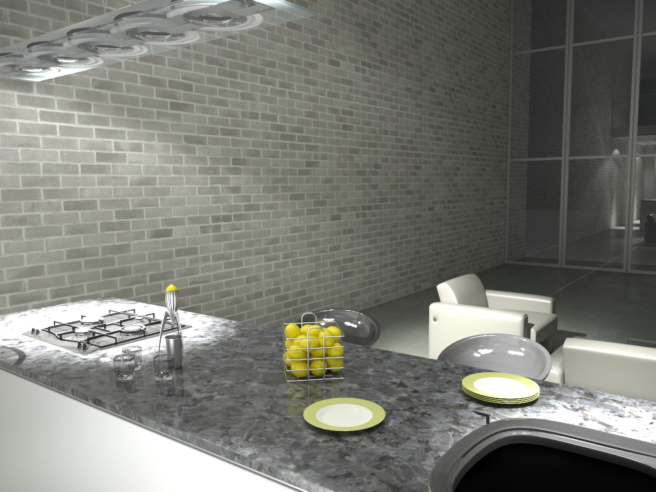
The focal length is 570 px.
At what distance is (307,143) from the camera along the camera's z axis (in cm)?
613

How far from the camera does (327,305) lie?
6588mm

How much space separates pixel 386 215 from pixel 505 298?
2477 mm

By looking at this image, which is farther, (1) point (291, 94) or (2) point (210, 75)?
(1) point (291, 94)

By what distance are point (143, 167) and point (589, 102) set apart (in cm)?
838

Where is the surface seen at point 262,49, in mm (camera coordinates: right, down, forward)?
(-636, -1907, 5499)

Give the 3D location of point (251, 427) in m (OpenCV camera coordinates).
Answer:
(-0.20, 0.46, 1.45)

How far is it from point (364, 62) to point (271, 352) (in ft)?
18.1

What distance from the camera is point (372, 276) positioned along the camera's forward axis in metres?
7.33

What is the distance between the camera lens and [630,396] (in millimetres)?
3080

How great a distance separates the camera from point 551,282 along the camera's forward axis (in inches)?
356

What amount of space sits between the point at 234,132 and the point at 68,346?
134 inches

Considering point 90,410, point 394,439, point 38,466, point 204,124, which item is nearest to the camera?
point 394,439

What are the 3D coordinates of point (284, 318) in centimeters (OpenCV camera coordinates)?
(-46, 77, 598)

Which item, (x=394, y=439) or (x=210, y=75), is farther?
(x=210, y=75)

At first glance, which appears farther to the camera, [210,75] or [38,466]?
[210,75]

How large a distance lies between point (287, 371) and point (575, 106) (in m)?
9.85

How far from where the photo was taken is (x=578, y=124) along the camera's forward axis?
399 inches

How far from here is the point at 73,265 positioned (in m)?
4.10

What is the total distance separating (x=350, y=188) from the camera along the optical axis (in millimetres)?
6815

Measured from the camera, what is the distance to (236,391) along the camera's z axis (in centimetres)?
171

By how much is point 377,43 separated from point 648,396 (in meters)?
5.38

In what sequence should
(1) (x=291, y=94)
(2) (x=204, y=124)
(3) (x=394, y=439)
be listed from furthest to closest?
(1) (x=291, y=94)
(2) (x=204, y=124)
(3) (x=394, y=439)
